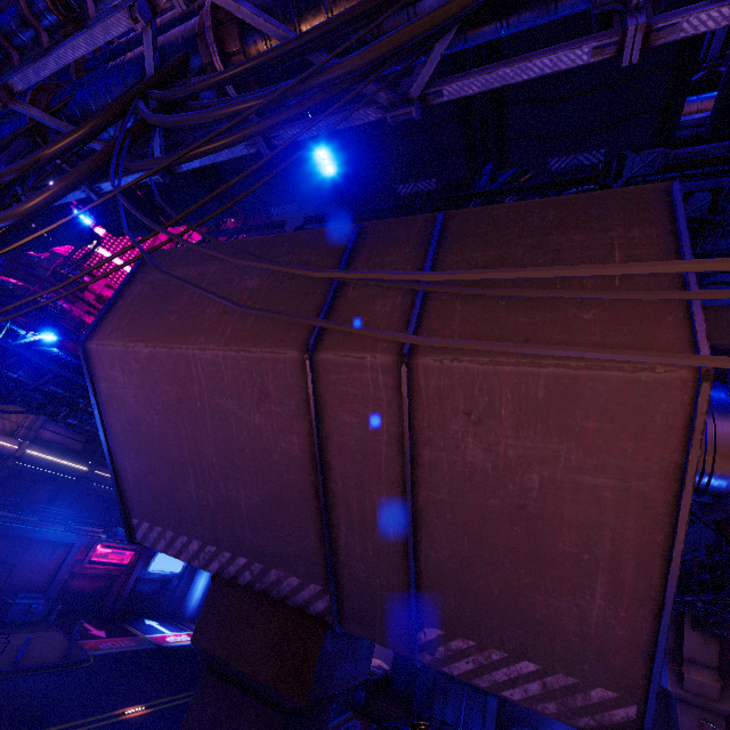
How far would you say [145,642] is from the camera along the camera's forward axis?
23.9 metres

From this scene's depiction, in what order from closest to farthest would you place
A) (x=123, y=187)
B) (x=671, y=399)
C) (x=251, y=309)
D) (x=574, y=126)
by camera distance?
(x=251, y=309) → (x=123, y=187) → (x=671, y=399) → (x=574, y=126)

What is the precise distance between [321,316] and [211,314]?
2414 mm

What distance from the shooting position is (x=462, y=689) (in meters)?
24.8

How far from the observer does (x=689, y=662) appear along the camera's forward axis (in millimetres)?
21797

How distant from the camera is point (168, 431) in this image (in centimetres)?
711

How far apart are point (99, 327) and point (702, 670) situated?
34436mm

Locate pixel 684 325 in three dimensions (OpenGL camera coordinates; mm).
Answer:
(3119, 384, -3559)

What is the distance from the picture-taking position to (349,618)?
6133 mm

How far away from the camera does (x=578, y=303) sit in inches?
161

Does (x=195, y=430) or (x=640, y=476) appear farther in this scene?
(x=195, y=430)

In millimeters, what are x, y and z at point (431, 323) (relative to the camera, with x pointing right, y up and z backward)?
(855, 533, -4676)

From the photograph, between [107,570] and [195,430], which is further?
[107,570]

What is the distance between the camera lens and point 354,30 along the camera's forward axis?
13.3 feet

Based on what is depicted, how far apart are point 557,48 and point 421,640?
8001 millimetres

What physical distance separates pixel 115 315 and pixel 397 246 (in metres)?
6.26

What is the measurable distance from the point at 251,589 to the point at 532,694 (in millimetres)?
5011

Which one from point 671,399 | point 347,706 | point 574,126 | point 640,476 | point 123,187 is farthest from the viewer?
point 347,706

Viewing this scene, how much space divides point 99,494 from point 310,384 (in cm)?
3539

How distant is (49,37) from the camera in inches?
363

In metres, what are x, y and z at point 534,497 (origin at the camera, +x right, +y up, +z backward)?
(1.97, -1.55, -4.25)

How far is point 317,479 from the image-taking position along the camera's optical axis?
5590mm

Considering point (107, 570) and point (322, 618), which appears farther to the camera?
point (107, 570)
